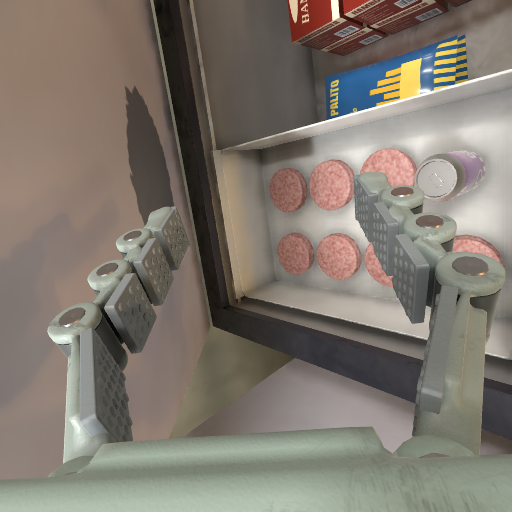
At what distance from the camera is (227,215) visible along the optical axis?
786 mm

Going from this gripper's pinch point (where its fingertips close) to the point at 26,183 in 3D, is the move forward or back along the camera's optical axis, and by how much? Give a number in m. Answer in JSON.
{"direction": "forward", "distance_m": 0.118}

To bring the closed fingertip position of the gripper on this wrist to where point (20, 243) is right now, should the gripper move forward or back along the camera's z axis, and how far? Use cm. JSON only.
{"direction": "forward", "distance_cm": 10.3}

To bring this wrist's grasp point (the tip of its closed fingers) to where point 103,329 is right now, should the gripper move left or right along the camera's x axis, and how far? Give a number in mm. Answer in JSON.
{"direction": "left", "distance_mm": 51}

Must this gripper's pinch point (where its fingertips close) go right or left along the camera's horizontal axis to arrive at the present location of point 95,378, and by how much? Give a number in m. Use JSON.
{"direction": "left", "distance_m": 0.043}

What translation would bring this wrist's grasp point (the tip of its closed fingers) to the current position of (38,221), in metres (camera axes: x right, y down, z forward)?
(-0.186, -0.015, 0.126)

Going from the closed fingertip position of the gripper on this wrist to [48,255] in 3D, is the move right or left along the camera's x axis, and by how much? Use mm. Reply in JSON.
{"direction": "left", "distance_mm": 182}

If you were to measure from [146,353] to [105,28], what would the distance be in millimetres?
452

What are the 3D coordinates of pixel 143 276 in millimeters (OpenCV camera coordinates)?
(-42, 8, 124)

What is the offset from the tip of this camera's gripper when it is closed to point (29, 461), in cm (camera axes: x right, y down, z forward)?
(-16.5, 16.0, 8.5)

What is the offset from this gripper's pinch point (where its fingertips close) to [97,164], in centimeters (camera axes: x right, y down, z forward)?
(-19.0, -9.3, 23.6)

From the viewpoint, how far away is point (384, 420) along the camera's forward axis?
20.98 inches

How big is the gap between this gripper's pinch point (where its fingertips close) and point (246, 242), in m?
0.684

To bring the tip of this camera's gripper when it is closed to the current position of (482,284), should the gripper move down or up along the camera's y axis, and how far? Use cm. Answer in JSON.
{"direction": "down", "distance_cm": 2.1}

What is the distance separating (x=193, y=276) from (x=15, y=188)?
1.680ft

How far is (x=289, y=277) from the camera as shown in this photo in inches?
34.62

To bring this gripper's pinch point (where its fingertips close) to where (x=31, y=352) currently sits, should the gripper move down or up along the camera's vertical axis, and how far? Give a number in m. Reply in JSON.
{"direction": "down", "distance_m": 0.087}

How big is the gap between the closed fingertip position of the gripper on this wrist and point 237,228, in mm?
664

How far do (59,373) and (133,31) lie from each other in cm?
56.9

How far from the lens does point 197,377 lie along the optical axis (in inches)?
39.13
